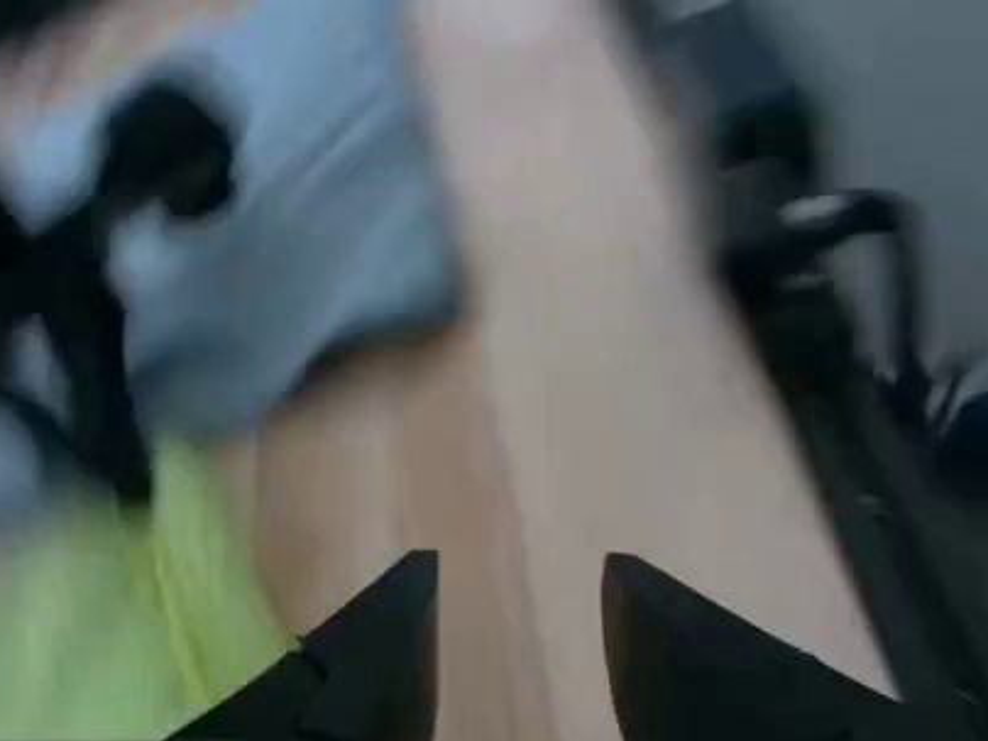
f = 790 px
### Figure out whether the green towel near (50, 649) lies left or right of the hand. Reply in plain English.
Should be left.

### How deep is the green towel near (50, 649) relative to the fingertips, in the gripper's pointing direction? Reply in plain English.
Around 3.9 inches forward.

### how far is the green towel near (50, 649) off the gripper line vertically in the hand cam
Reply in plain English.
I'd say 3.1 inches down.

